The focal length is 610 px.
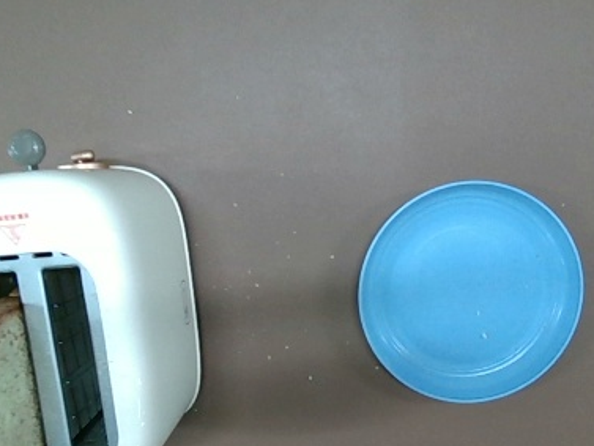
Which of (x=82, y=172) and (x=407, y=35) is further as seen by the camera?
(x=407, y=35)

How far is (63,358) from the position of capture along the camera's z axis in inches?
16.39

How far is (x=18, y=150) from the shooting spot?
425 mm

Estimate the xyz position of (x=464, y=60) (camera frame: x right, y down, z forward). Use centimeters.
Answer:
(14.4, -13.9, 53.3)

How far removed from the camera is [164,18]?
544mm

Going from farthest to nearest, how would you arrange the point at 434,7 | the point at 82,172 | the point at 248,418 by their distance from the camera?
1. the point at 248,418
2. the point at 434,7
3. the point at 82,172

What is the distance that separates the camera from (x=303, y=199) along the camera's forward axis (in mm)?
549

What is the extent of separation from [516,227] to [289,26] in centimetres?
26.2

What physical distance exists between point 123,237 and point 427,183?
268 mm

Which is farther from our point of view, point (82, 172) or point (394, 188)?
point (394, 188)

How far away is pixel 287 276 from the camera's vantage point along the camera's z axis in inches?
21.83

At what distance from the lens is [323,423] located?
22.15 inches

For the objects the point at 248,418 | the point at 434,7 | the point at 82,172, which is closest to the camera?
the point at 82,172

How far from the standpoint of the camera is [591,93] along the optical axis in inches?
20.78

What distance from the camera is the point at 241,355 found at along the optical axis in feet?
1.844

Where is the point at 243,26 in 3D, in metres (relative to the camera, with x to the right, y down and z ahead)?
(-0.044, -0.166, 0.541)

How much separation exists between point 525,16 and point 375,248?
0.235 m

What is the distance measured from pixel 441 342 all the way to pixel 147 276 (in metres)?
0.271

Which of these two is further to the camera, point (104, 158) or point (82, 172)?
point (104, 158)

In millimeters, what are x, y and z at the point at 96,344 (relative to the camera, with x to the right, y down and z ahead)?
(-130, 80, 401)

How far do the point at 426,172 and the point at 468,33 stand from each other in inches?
4.81

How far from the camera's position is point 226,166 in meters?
0.550

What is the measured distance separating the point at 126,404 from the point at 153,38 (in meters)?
0.311
